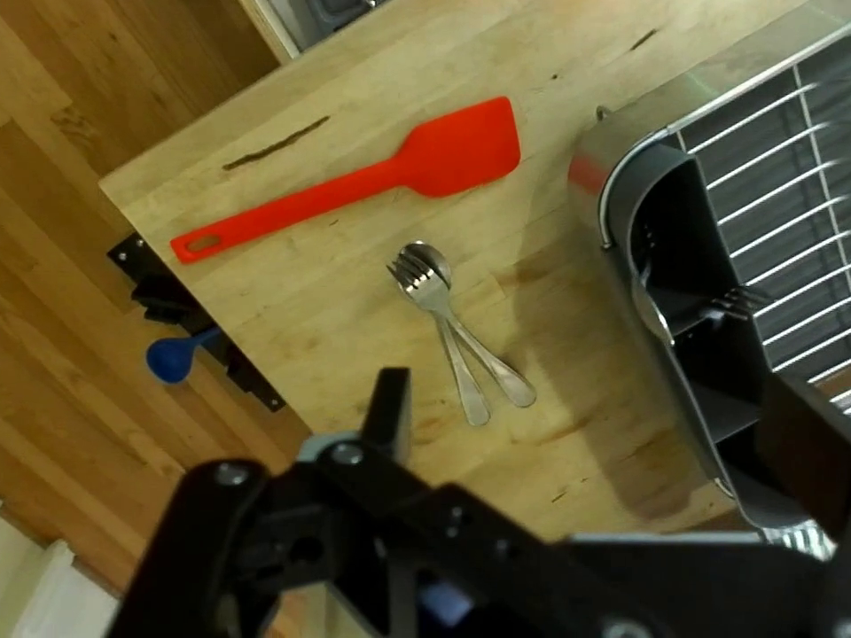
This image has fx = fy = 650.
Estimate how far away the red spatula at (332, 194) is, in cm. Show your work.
Physical size ≈ 26.1 cm
Opposite edges: (172, 250), (517, 132)
Size in the image = √((517 - 172)² + (250 - 132)²) = 365 px
Depth = focal length · physical size / size in the image = 650 · 26.1 / 365 = 46.5 cm
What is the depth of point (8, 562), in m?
1.572
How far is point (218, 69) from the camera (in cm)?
123.8
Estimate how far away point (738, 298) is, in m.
0.374
